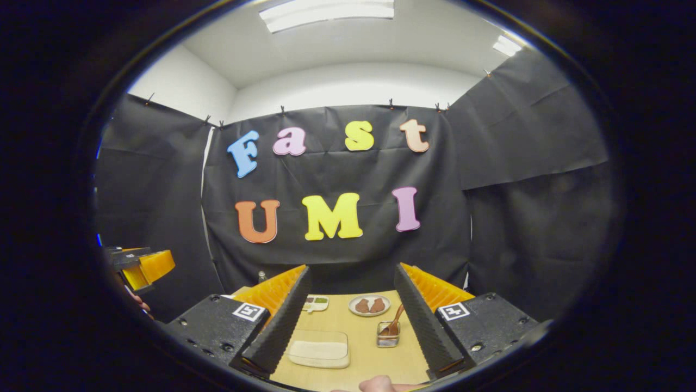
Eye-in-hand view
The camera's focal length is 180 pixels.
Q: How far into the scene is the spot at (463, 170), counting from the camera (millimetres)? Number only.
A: 1014
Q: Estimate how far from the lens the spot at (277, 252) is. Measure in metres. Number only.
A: 0.977
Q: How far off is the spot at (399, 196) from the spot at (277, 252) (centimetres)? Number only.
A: 85.2
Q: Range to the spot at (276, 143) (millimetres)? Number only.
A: 1069
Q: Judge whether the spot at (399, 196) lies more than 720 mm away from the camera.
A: Yes.
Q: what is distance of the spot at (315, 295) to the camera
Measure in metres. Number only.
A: 0.824
